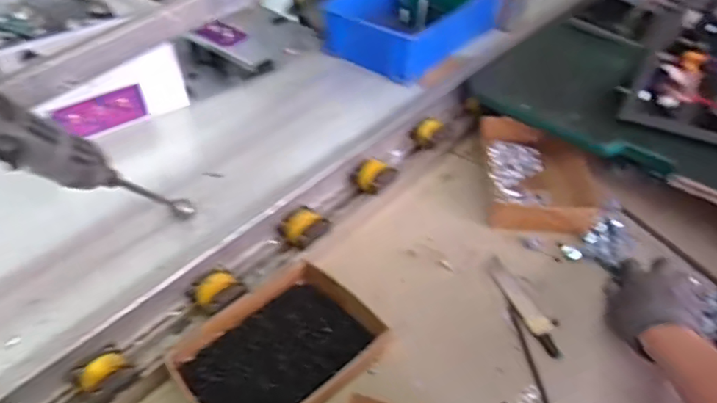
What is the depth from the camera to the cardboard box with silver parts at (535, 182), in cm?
81.2
